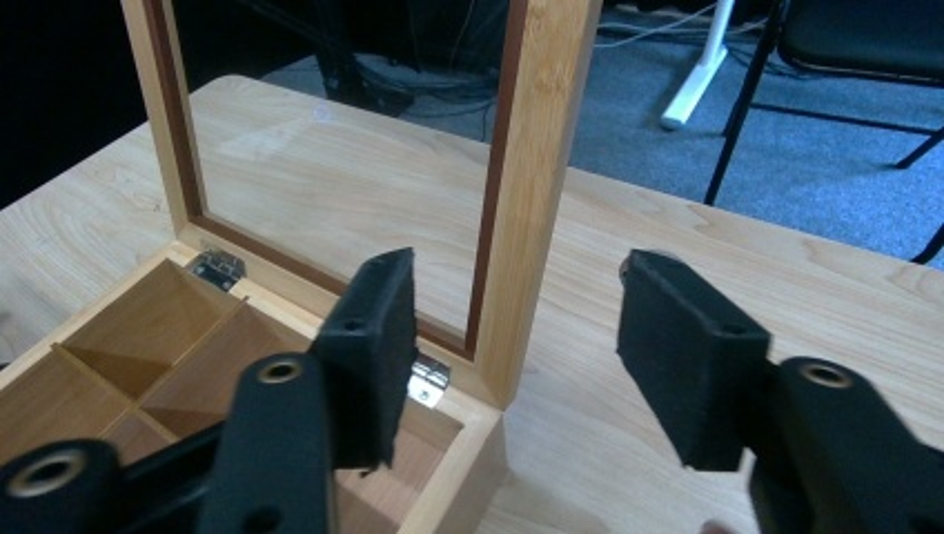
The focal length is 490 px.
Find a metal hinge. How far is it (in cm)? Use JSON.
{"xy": [430, 377], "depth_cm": 21.3}
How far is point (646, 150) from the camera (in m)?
1.304
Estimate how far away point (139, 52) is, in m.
0.237
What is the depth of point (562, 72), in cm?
13.8
